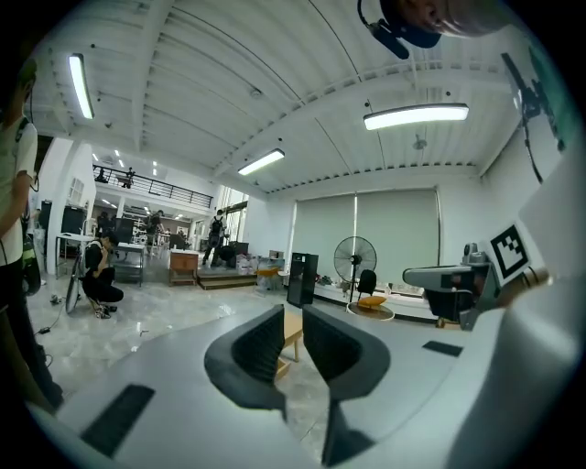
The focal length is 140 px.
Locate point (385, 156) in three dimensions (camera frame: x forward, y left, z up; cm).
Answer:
(195.0, -166.2, 137.8)

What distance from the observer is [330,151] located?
7.112 ft

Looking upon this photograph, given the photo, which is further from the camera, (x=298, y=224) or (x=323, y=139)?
(x=298, y=224)

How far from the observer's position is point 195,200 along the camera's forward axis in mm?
5468

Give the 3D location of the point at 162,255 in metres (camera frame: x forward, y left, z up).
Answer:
(2.637, 3.134, -0.509)

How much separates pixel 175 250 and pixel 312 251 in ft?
10.612

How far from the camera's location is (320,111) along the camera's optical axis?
128.8 centimetres

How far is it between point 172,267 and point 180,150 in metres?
2.498

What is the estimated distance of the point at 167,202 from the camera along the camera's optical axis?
4738mm

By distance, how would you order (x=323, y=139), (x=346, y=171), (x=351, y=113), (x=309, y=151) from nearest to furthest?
(x=351, y=113), (x=323, y=139), (x=309, y=151), (x=346, y=171)

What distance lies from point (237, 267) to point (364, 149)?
425.0cm

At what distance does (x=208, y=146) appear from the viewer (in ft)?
7.199

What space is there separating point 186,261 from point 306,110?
11.241ft

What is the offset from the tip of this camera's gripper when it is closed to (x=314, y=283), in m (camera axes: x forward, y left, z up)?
(2.583, -0.481, -0.949)

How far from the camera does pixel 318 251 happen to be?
341.6 cm

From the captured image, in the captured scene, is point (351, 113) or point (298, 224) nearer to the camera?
point (351, 113)

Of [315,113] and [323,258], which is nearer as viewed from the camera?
[315,113]

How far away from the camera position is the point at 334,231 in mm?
3230

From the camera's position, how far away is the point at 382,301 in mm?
1537

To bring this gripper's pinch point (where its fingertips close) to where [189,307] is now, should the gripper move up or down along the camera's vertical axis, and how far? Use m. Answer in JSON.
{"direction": "down", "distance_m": 1.108}

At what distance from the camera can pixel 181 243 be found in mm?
2744

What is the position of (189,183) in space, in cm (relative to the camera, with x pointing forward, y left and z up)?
(536.9, 472.8, 237.3)

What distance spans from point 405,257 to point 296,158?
291.3 cm

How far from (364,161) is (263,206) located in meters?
3.437

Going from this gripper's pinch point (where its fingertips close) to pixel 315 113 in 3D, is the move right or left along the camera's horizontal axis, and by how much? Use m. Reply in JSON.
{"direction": "right", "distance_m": 0.291}

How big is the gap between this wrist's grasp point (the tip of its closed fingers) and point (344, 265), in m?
2.446

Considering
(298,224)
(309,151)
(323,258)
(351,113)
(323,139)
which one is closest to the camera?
(351,113)
